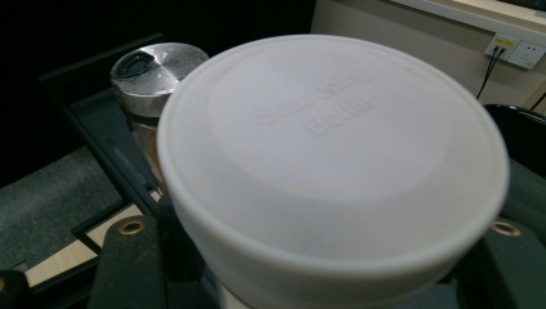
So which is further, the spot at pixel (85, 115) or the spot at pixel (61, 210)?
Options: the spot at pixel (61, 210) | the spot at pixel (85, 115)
the spot at pixel (61, 210)
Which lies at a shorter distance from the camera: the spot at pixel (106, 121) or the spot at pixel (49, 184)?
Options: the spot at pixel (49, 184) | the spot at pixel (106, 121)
the spot at pixel (106, 121)
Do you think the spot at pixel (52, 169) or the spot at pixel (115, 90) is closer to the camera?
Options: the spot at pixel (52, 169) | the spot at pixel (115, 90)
the spot at pixel (115, 90)
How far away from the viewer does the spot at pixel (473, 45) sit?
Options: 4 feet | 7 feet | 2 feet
4 feet
